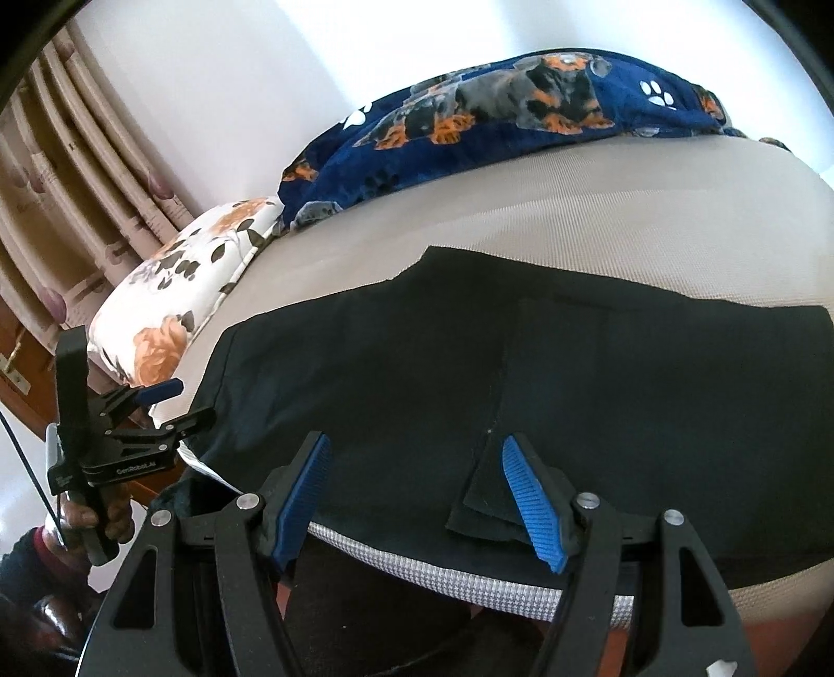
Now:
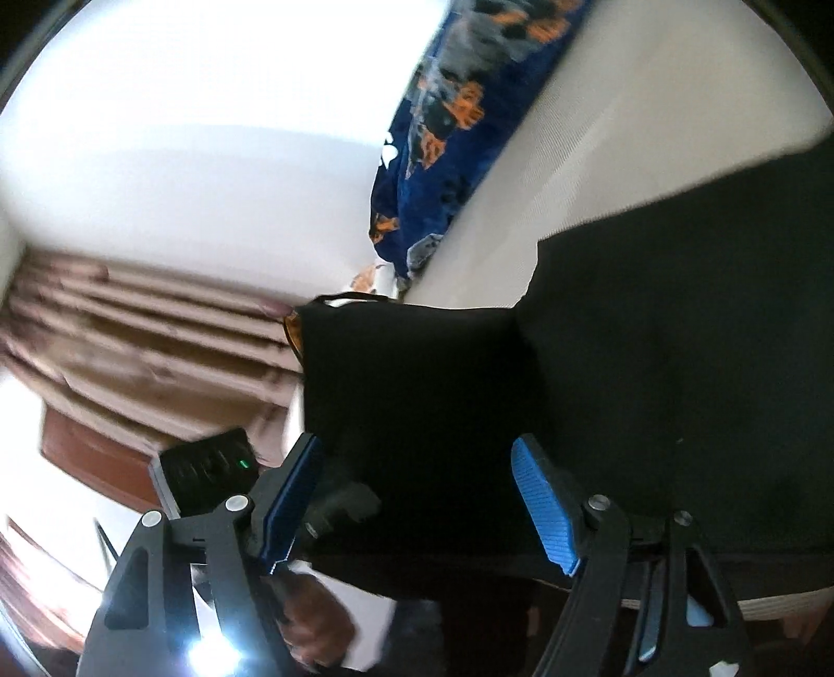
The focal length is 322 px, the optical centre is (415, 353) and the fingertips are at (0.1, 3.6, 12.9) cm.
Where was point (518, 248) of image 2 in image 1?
[407, 248]
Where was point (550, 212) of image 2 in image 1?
[455, 237]
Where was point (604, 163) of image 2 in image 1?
[523, 228]
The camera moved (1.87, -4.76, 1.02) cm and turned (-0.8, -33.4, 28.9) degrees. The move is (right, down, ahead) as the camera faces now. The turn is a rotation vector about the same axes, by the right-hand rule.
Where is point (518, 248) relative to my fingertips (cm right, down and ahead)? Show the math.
In image 1: (407, 248)
Lens distortion: too large to triangulate
Estimated depth ≈ 30.7 cm
Right of the camera ≈ 10.6 cm
Down from the camera ≈ -10.8 cm
Offset = (right, down, depth) - fingertips = (10.6, -10.8, 30.7) - (0.1, 3.6, 12.9) = (10.5, -14.4, 17.8) cm
Between the fingers? no
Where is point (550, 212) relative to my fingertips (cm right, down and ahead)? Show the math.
In image 1: (455, 237)
Lens distortion: too large to triangulate
Estimated depth ≈ 26.1 cm
Right of the camera ≈ 12.6 cm
Down from the camera ≈ -13.2 cm
Offset = (right, down, depth) - fingertips = (12.6, -13.2, 26.1) - (0.1, 3.6, 12.9) = (12.5, -16.8, 13.2) cm
Between the fingers? no
